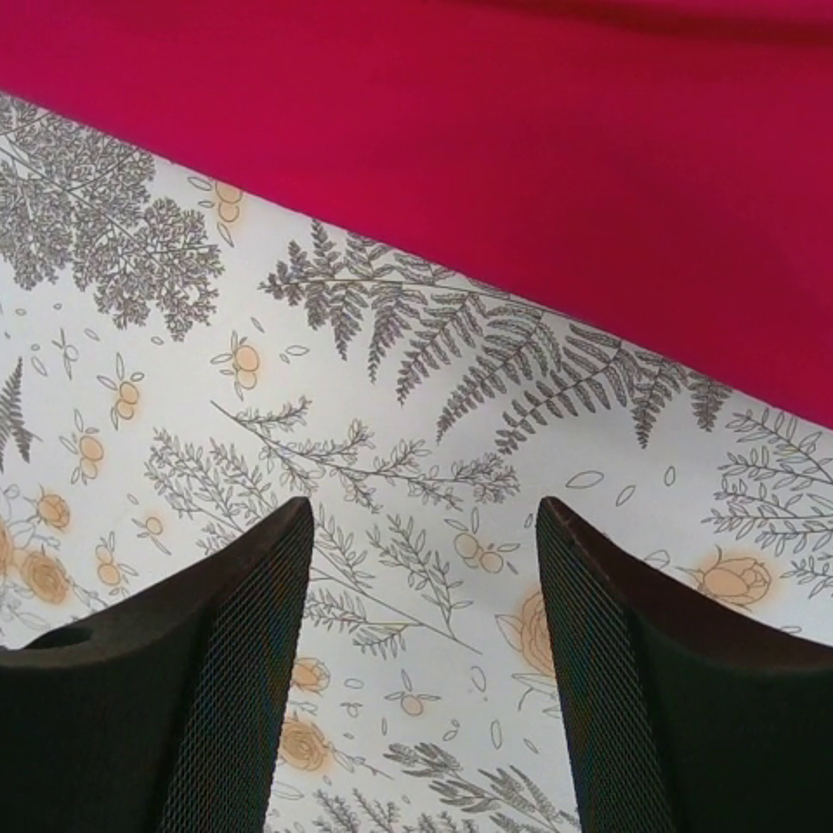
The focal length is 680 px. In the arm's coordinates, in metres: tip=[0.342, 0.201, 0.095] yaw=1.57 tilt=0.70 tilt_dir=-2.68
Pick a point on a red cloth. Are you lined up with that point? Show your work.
Red cloth: pixel (738, 183)
Where the gripper would land if it went straight down: (512, 423)
Error right in the image ≈ 0.061 m
Error up in the image ≈ 0.073 m
Image right, in the arm's axes = (cos(yaw), sin(yaw)) = (cos(1.57), sin(1.57)) = (0.001, 1.000)
Image up, in the arm's axes = (-sin(yaw), cos(yaw)) = (-1.000, 0.001)
Move = error right * image right + error up * image up = 0.061 * (0.001, 1.000) + 0.073 * (-1.000, 0.001) = (-0.073, 0.061) m
New position = tip + move = (0.342, 0.201) + (-0.073, 0.061) = (0.269, 0.262) m
Length of the move = sqrt((-0.073)^2 + 0.061^2) = 0.095 m
Lined up (within 0.02 m)? 0.095 >= 0.02, so no
